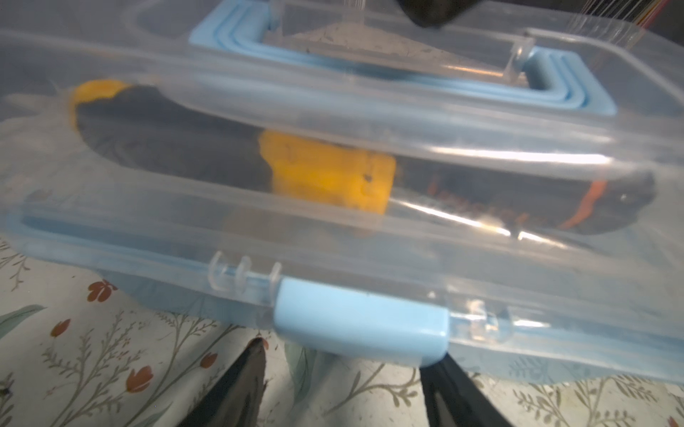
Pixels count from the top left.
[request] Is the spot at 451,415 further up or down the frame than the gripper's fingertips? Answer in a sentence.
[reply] The spot at 451,415 is further down in the frame.
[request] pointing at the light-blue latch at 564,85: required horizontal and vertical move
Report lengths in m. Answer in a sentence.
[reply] Jog 0.070 metres to the right and 0.088 metres up.
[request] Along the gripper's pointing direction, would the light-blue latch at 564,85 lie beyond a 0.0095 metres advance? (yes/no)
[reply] Yes
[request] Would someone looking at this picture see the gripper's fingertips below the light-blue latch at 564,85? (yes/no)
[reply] Yes.
